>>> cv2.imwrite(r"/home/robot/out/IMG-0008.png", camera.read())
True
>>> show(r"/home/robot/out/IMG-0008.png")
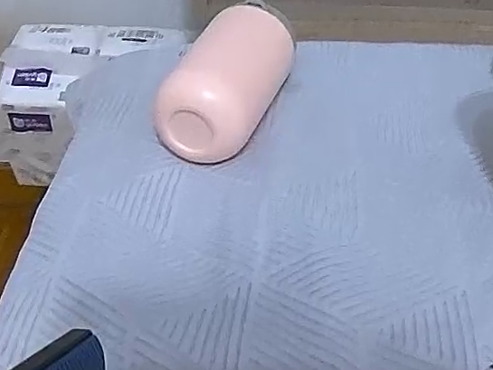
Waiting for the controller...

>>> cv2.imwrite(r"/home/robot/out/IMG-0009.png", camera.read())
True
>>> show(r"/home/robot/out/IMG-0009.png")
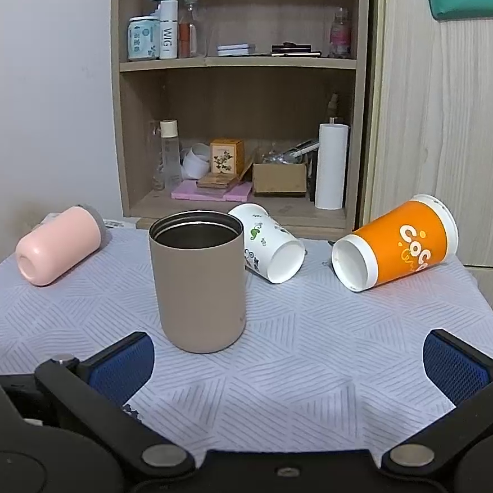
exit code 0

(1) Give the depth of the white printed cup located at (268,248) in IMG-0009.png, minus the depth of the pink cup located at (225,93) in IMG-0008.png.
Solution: 62 mm
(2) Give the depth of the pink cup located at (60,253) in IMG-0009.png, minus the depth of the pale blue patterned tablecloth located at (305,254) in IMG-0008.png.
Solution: 87 mm
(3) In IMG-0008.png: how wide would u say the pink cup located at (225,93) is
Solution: 59 mm
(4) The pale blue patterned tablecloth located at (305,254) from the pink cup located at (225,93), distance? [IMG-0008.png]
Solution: 100 mm
